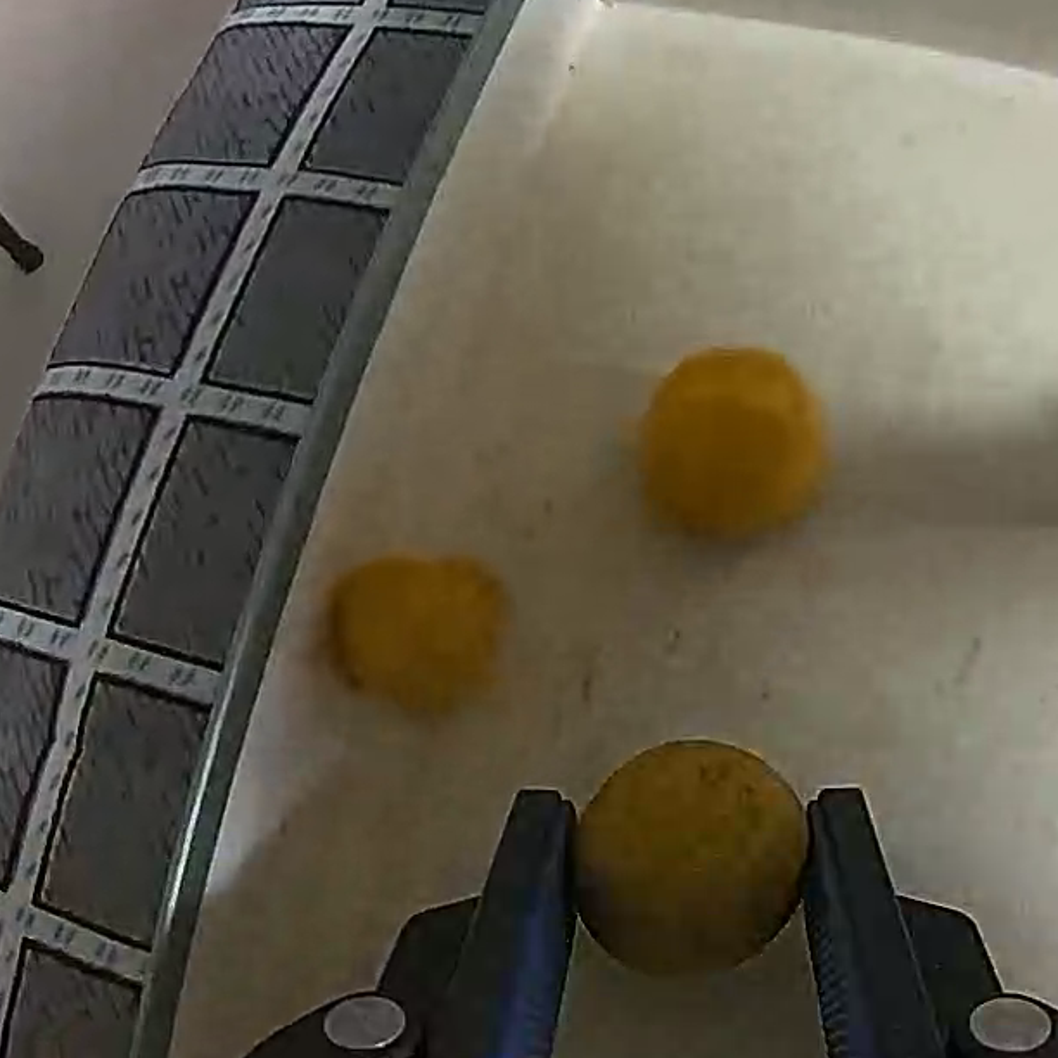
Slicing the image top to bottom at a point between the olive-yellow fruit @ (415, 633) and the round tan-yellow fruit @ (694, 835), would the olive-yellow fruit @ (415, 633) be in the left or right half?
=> left
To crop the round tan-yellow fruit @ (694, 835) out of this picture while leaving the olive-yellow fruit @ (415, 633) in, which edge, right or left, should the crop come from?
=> right
